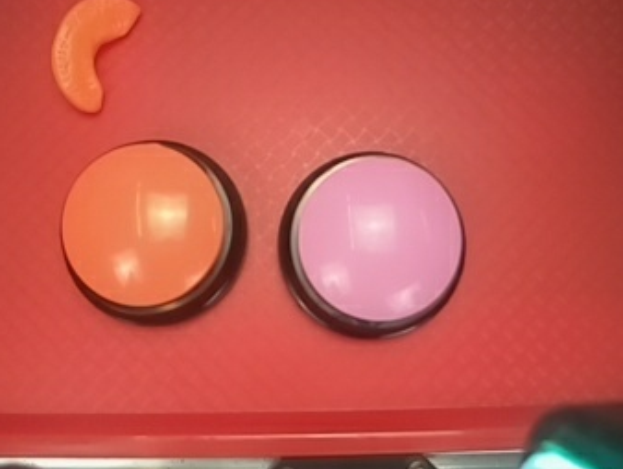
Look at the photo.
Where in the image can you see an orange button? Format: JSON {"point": [150, 228]}
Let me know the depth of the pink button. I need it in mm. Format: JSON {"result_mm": 276}
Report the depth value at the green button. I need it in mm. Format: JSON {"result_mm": null}
